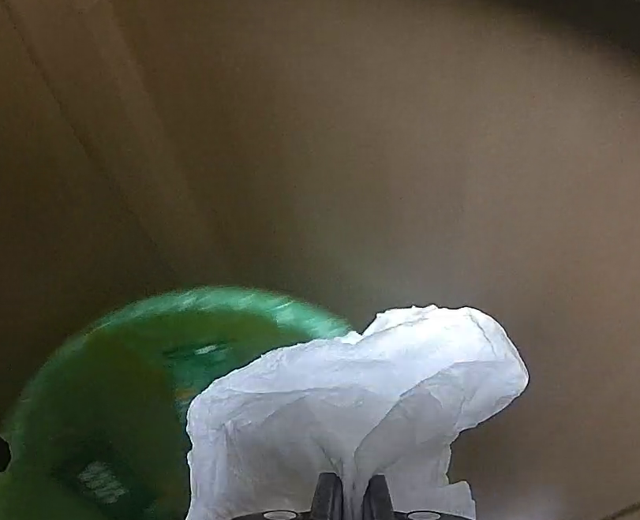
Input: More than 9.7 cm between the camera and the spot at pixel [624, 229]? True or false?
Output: True
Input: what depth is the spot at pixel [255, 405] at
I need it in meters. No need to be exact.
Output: 0.13 m from the camera.
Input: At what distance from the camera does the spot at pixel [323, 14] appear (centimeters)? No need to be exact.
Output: 20 cm, roughly.
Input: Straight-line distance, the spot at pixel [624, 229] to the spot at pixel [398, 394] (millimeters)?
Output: 103 mm or so.
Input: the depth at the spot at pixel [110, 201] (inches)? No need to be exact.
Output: I'd say 15 in.
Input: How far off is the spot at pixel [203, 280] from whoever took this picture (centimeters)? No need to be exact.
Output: Estimated at 48 cm.
